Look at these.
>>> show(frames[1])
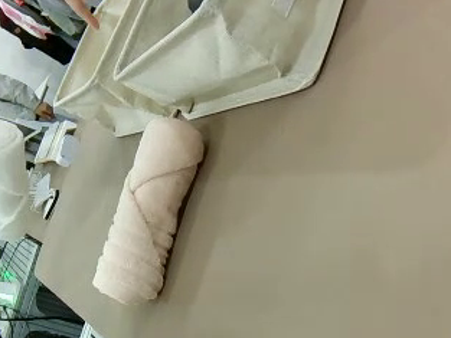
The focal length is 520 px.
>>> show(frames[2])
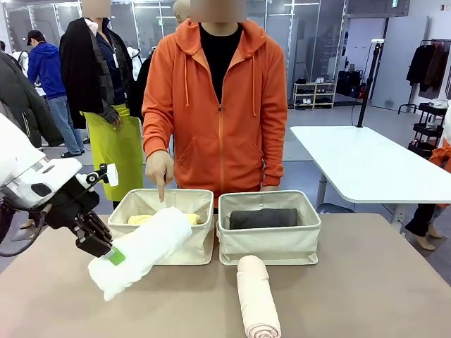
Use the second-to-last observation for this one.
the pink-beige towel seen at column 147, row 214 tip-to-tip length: 0.215 metres
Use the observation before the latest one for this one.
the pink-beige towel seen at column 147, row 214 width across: 0.074 metres
